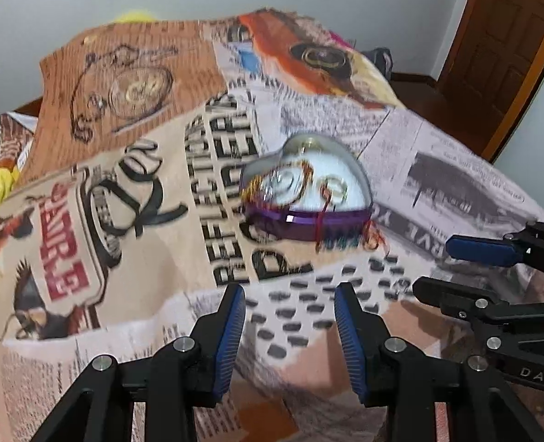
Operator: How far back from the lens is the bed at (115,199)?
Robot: 0.243 metres
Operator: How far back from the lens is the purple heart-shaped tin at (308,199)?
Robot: 0.199 metres
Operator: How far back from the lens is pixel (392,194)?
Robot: 0.240 metres
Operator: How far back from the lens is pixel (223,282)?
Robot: 0.175 metres
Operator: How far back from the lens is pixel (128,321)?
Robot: 0.165 metres
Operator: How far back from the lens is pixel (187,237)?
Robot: 0.195 metres
